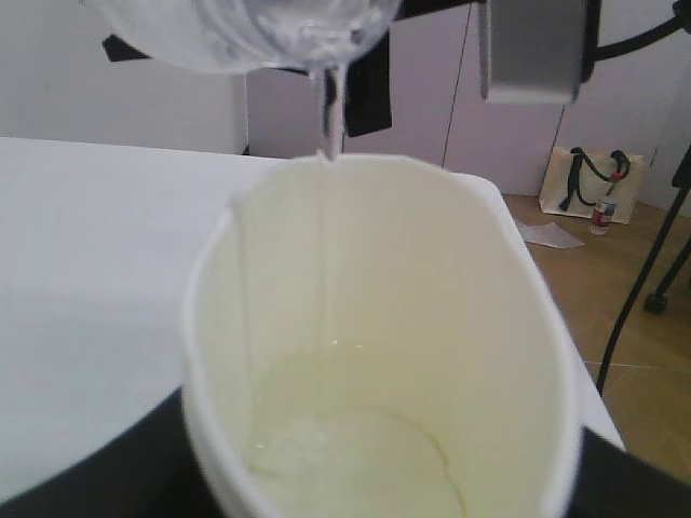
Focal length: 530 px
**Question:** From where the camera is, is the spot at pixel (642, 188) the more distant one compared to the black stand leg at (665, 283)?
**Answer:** yes

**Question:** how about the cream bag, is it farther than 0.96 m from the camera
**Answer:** yes

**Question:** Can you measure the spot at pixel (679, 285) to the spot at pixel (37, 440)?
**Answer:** 1.79 m

